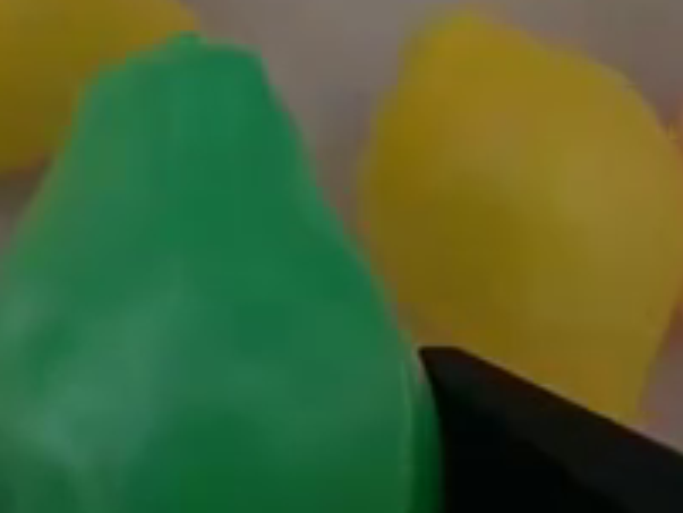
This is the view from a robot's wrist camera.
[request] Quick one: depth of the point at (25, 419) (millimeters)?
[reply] 84 millimeters
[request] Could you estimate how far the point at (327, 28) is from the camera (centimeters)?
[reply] 19.1 centimeters
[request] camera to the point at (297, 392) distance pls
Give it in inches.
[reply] 3.5 inches
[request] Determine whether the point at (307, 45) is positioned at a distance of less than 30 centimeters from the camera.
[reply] yes
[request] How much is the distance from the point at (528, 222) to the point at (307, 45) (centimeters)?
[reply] 5.9 centimeters
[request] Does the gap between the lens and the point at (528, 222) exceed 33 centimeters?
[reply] no
